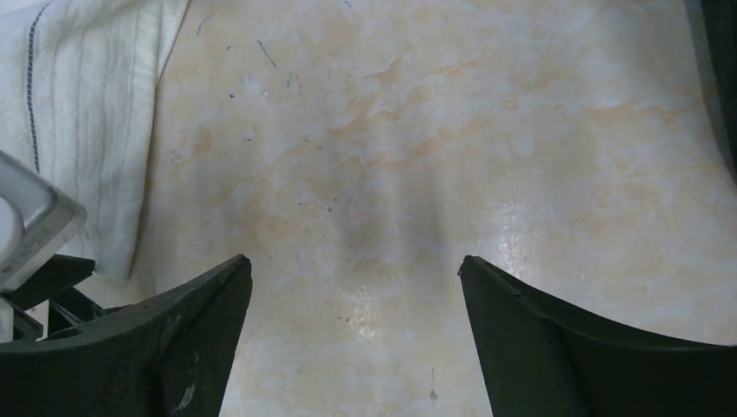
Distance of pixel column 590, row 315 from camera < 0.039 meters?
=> Nope
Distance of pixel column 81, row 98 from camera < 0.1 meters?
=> Nope
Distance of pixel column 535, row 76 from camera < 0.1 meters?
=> Nope
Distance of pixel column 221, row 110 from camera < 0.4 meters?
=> Yep
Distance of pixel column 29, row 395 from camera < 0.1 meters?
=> Yep
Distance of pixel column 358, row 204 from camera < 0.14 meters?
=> Nope
